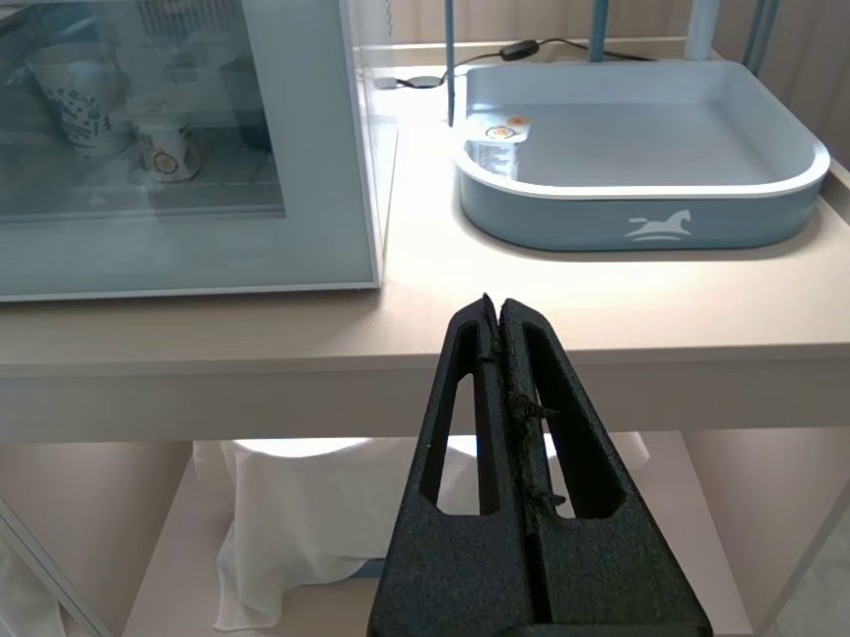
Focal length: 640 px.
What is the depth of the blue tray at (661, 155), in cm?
57.5
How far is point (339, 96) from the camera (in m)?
0.413
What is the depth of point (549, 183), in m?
0.657
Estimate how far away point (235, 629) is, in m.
0.826
